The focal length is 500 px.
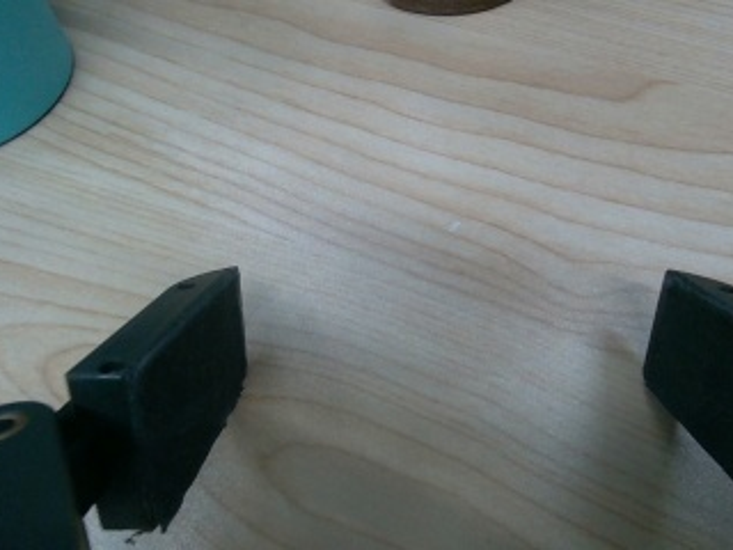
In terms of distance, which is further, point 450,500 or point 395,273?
point 395,273

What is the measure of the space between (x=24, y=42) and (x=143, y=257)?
6.5 centimetres

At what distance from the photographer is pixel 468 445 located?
0.095m

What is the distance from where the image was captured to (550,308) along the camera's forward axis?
107mm

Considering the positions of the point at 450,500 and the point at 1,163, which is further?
the point at 1,163

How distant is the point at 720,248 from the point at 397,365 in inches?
3.17

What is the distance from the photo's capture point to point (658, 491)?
0.089 metres

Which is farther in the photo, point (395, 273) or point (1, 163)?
point (1, 163)

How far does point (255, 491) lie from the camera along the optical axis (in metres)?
0.094

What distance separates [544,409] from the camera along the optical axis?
9.8 centimetres

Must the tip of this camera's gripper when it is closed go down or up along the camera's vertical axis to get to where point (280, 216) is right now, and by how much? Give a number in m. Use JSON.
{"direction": "up", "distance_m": 0.021}

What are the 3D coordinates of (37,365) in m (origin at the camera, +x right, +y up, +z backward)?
(-0.069, -0.019, -0.109)

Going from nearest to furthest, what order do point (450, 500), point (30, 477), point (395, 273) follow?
point (30, 477)
point (450, 500)
point (395, 273)

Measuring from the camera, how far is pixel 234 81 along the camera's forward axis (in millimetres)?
145

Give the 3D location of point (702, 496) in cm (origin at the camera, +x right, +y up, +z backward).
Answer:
(6.2, -4.1, -8.8)

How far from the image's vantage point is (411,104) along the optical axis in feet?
0.448

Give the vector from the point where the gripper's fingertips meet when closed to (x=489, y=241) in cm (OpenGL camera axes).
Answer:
(1.3, 1.4, -0.4)

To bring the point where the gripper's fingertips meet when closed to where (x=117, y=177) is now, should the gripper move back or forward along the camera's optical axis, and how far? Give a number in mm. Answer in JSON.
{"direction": "forward", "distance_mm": 19}

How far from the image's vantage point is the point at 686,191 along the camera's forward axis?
0.119 meters

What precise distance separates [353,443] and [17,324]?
7.9 centimetres

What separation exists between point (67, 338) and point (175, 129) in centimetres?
6.0

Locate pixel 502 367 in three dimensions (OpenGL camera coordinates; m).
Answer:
(0.028, -0.019, -0.102)

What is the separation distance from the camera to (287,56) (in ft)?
0.486

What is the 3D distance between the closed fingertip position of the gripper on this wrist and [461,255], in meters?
0.013

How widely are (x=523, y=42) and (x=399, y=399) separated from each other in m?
0.112

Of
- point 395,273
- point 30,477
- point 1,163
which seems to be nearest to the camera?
point 30,477

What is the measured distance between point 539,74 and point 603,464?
0.105 metres
